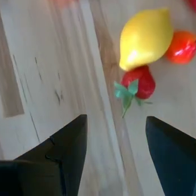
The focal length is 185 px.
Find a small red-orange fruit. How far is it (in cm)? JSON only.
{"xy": [183, 46], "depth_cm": 16.6}
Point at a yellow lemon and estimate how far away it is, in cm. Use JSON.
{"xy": [146, 37], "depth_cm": 15.1}
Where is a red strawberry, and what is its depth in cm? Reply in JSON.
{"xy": [139, 84], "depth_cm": 16.7}
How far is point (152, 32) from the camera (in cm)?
15.0
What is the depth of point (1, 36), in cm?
18.1
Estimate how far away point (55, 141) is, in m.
0.074
